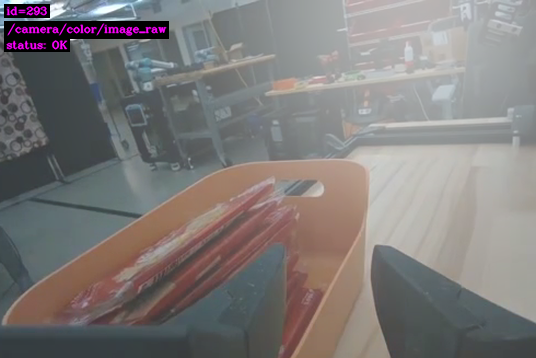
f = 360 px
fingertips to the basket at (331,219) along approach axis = 27 centimetres
